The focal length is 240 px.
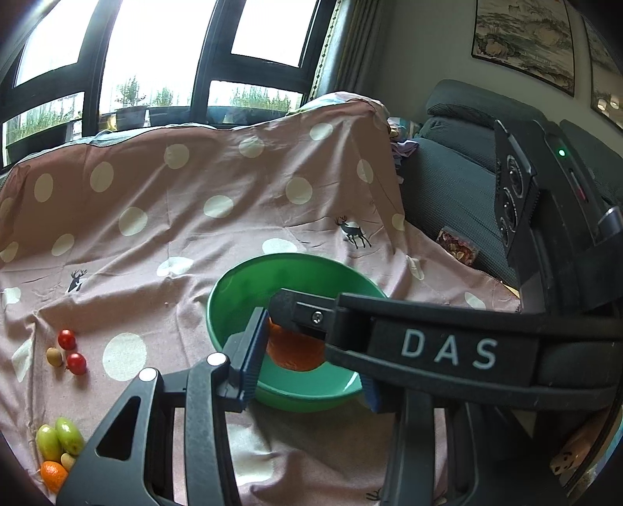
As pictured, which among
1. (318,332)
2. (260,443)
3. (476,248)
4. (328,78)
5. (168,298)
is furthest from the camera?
(328,78)

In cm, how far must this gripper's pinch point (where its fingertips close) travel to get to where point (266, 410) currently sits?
14.8

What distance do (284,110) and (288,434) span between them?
5.062ft

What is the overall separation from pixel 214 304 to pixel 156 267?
19.7 centimetres

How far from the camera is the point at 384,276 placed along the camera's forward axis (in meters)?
0.465

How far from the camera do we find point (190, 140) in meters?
0.493

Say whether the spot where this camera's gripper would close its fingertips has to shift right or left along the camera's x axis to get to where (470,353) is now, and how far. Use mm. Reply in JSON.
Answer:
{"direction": "right", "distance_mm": 28}

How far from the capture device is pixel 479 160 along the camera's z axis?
658 mm

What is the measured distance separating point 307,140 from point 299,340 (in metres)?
0.603

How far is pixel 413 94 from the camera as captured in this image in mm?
956

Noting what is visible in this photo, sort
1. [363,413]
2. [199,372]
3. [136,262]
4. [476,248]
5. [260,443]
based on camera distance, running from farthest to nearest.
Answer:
[476,248] > [136,262] > [363,413] > [260,443] > [199,372]

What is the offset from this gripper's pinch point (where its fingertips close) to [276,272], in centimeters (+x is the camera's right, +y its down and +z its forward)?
(-4.9, -1.1, 19.1)

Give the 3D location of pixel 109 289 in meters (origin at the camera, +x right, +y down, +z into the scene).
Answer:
(-0.286, 0.048, 0.245)

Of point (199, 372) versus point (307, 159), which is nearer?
point (199, 372)

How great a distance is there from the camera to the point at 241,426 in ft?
0.537

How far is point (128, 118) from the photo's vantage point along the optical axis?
786mm

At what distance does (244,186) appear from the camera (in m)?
0.540

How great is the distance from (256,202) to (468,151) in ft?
2.505

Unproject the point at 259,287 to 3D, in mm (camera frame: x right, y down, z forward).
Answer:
(-71, 44, 317)

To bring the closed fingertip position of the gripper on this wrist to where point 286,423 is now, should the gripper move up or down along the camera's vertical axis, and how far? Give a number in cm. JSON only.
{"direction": "down", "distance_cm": 13.4}

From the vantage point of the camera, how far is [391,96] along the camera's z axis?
105.0cm

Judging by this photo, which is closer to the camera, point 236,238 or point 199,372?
point 199,372

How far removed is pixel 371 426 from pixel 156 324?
0.941 ft

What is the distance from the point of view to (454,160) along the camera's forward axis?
26.81 inches

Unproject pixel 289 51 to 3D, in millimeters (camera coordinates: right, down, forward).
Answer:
(-129, -1173, 1006)

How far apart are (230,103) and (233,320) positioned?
1.256 metres

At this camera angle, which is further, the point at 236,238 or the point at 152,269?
the point at 236,238
